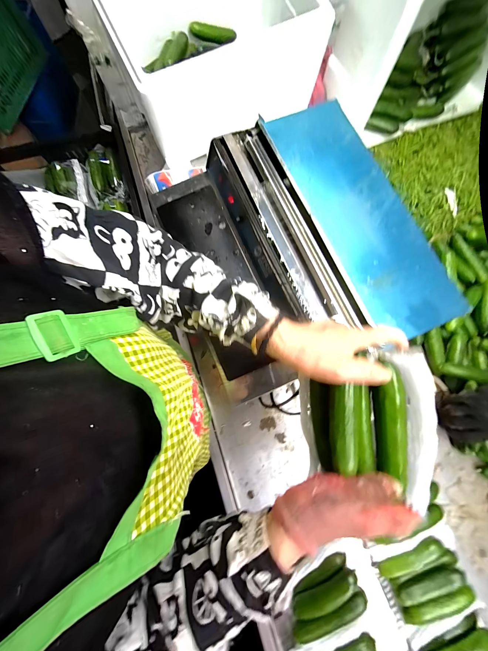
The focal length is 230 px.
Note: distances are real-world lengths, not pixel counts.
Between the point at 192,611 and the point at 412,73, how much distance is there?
42.09 inches

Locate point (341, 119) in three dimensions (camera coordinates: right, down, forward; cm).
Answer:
(19.4, -41.0, 44.9)

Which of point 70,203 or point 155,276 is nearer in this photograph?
point 70,203

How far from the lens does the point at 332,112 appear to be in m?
0.450

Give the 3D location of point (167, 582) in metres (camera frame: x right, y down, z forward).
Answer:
(-0.086, 0.289, 0.253)

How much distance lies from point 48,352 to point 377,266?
451mm

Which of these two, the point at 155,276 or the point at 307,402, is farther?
the point at 307,402

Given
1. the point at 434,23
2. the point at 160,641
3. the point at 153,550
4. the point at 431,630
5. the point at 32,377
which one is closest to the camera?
the point at 32,377

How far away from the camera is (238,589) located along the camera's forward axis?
0.702ft

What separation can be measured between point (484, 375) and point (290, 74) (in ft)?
2.609

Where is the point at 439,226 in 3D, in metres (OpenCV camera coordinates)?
(0.504, -0.257, 0.582)

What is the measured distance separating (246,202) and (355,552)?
71.3 cm

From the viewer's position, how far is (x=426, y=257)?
0.392 meters

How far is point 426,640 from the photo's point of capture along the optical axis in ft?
1.281

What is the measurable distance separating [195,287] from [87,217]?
11.3cm

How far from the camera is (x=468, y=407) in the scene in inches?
17.19

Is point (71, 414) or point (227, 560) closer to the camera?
point (71, 414)

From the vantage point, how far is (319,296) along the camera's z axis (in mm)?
384

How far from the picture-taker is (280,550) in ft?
0.712

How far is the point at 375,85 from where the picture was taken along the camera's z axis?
0.511 meters

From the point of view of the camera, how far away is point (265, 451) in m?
0.492

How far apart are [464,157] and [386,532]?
850mm

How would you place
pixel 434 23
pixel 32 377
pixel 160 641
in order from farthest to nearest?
pixel 434 23 → pixel 160 641 → pixel 32 377
